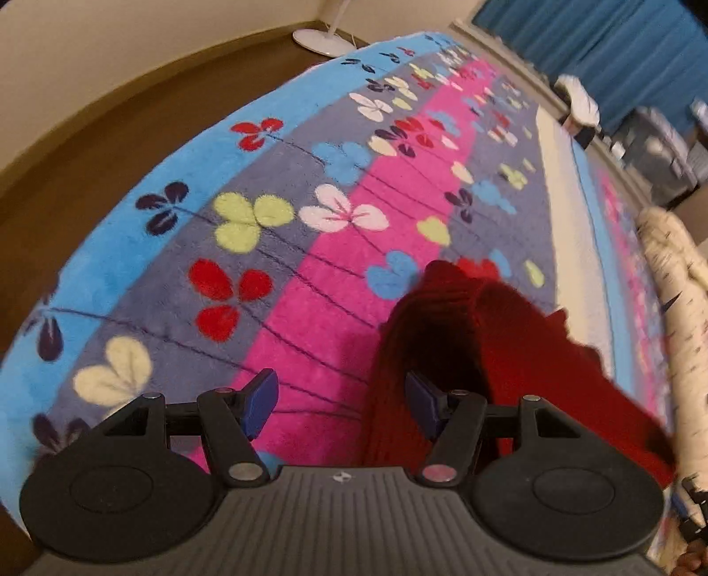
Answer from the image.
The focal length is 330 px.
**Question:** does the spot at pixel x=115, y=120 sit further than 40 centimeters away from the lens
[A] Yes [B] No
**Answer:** A

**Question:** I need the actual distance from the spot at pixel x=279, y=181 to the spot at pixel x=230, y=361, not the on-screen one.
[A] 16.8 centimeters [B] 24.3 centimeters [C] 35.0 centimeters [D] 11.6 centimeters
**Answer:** A

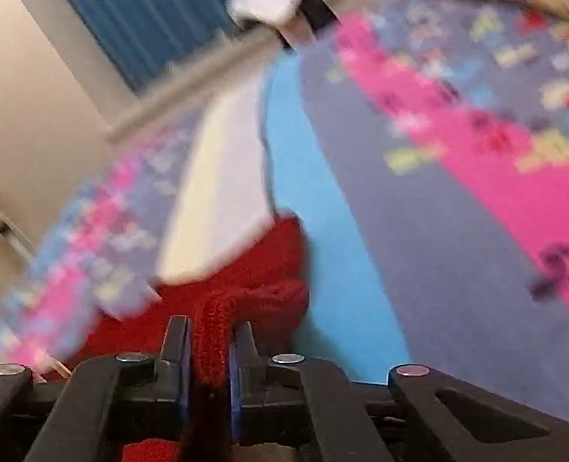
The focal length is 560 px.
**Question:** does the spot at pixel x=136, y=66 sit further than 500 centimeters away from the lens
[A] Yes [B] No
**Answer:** B

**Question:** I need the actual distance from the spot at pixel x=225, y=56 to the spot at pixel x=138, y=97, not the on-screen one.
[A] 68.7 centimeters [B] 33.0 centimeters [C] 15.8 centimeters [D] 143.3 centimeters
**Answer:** A

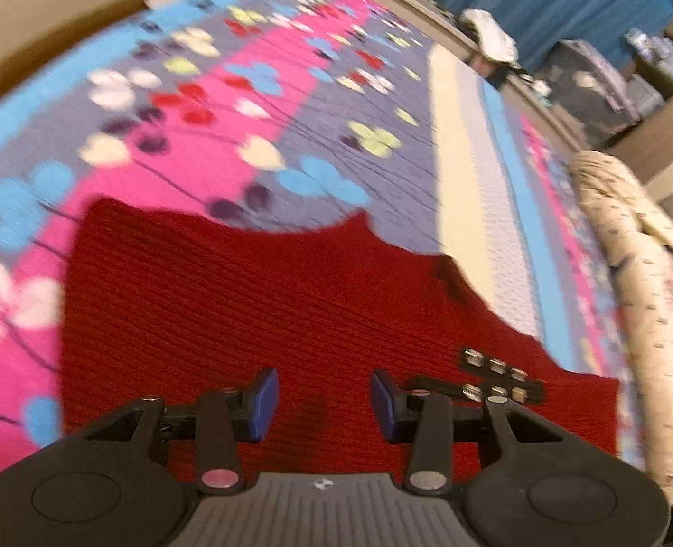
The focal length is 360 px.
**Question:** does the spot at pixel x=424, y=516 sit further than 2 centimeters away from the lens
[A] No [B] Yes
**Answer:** B

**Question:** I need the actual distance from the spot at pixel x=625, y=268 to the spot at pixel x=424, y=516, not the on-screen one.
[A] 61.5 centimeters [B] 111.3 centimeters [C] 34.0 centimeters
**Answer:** B

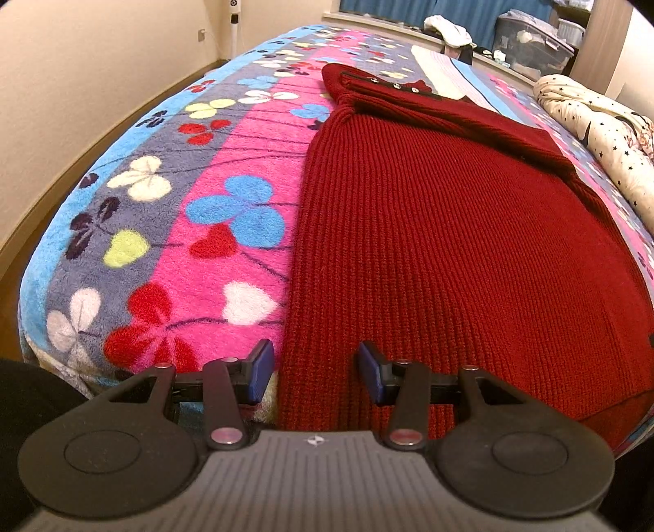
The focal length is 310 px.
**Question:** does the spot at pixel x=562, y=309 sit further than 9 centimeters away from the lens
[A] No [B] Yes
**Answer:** B

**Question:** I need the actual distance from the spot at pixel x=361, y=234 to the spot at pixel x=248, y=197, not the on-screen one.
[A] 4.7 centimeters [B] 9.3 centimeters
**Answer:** B

